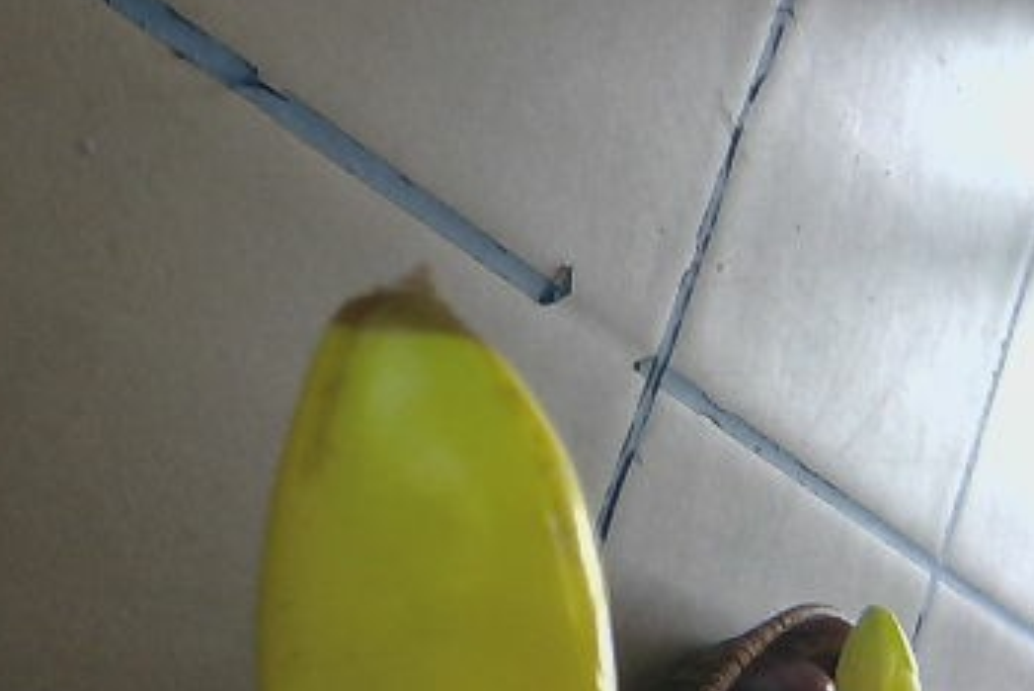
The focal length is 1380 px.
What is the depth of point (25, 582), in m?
0.378
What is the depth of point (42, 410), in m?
0.374
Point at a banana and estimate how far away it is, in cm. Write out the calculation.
Pixel: (437, 639)
Opposite edges: (261, 630), (604, 604)
Apparent span = sqrt((604 - 261)^2 + (630 - 604)^2) = 344 px
Actual span ≈ 3.3 cm
Distance = focal length * actual span / apparent span = 1380 * 3.3 / 344 = 13.2 cm
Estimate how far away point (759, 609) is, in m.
0.702
